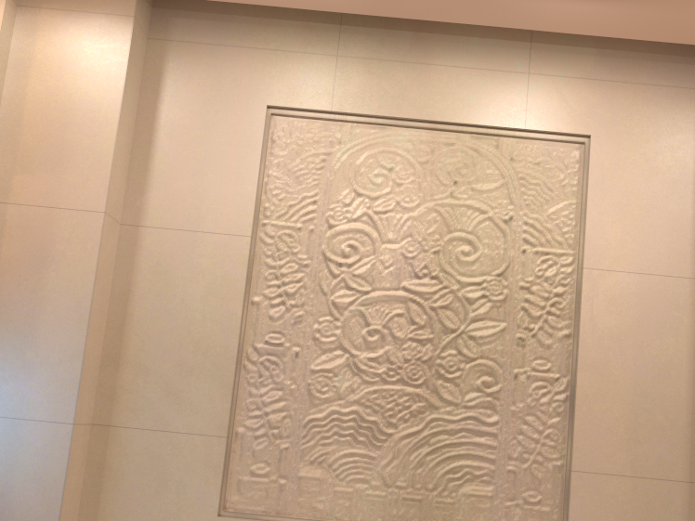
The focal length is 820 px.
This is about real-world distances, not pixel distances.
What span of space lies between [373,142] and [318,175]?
0.22 metres

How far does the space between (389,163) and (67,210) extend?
40.3 inches

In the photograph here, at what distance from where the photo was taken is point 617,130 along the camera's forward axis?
8.88ft

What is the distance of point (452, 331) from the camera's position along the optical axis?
2.62m

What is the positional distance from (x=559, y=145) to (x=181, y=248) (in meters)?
1.28

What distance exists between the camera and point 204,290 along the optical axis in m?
2.64

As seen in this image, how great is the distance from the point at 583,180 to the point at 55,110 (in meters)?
1.69

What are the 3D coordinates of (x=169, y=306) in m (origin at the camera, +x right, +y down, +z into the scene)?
(-0.56, 0.15, 2.63)

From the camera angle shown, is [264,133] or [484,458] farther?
[264,133]

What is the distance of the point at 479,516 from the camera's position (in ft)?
8.22

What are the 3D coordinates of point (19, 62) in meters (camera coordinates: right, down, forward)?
(-1.03, -0.62, 2.64)

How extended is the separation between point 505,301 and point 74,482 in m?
1.44

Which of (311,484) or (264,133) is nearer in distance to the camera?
(311,484)

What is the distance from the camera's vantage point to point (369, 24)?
9.18 feet

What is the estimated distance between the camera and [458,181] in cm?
271

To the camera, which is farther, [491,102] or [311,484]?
[491,102]

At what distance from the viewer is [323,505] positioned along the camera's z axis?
2.52m

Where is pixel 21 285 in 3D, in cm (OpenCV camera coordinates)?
(-98, 8, 250)

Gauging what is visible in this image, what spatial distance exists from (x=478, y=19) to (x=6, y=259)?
1626 mm

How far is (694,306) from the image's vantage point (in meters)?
2.59

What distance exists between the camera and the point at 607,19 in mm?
2516
